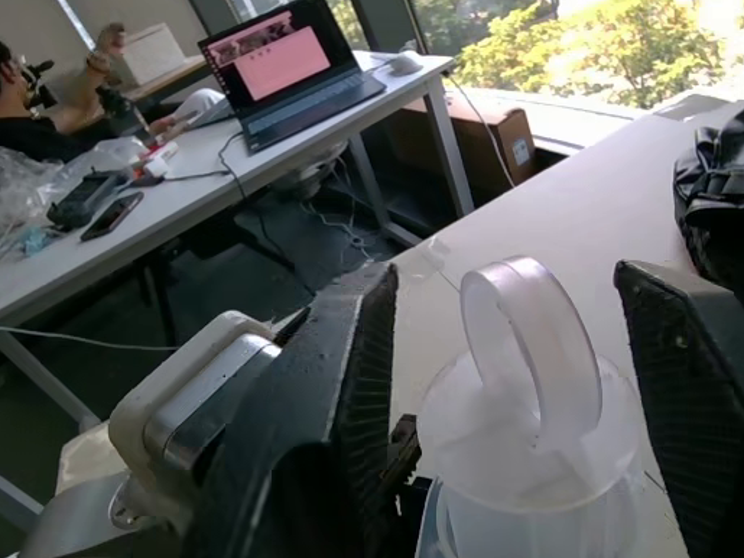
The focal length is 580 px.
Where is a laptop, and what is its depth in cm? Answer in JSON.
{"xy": [288, 73], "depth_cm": 107.1}
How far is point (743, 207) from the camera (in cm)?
38.5
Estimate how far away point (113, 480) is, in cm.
20.5
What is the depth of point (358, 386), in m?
0.069
